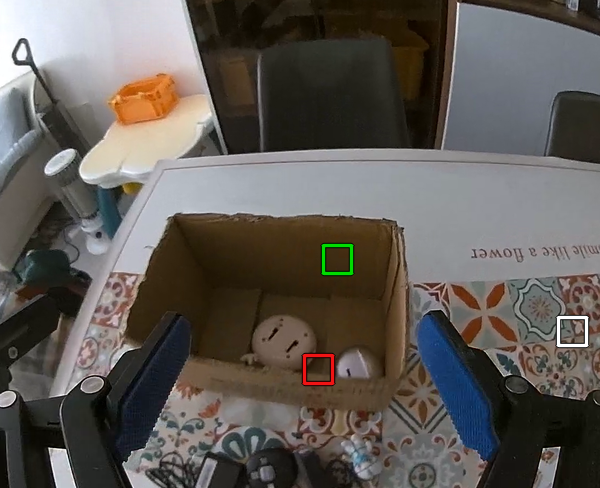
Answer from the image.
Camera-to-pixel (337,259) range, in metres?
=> 0.355m
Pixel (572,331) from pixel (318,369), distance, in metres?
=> 0.354m
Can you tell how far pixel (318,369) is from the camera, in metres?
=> 0.369m
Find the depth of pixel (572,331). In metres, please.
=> 0.340m
